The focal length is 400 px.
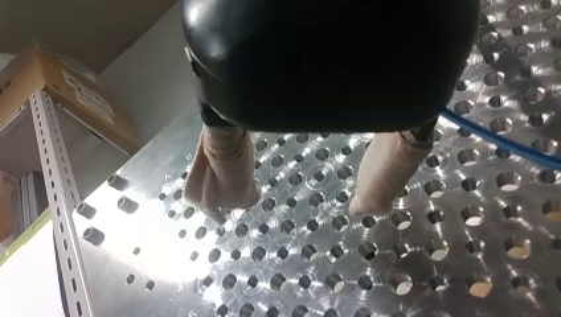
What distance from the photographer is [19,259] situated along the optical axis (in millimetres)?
754

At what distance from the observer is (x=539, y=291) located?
13.8cm

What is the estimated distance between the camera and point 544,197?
0.502 ft

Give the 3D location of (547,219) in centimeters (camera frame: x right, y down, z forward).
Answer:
(9.7, 1.8, 14.9)

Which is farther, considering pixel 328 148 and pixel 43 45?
pixel 43 45

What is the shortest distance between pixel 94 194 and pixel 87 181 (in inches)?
49.26

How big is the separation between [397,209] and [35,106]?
124.7cm

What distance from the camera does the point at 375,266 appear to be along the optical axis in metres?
0.171

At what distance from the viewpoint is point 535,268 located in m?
0.142

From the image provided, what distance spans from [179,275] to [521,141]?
0.588ft

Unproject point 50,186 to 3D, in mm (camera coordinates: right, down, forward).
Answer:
(-490, 33, 845)

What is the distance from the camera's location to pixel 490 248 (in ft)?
0.502

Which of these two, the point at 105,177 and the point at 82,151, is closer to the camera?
the point at 82,151

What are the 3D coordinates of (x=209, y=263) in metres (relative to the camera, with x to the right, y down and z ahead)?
(-0.040, 0.049, 0.214)

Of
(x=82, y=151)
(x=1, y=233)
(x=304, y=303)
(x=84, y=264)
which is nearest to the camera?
(x=304, y=303)

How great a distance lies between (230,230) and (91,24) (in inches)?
88.17

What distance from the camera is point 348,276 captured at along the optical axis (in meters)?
0.174

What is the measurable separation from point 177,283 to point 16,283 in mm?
668

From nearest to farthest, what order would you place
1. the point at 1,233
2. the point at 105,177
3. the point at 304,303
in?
the point at 304,303, the point at 1,233, the point at 105,177

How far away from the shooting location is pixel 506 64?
0.192m

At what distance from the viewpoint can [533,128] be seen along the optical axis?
169mm

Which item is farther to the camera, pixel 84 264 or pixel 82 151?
pixel 82 151

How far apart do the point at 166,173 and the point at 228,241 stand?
0.086m
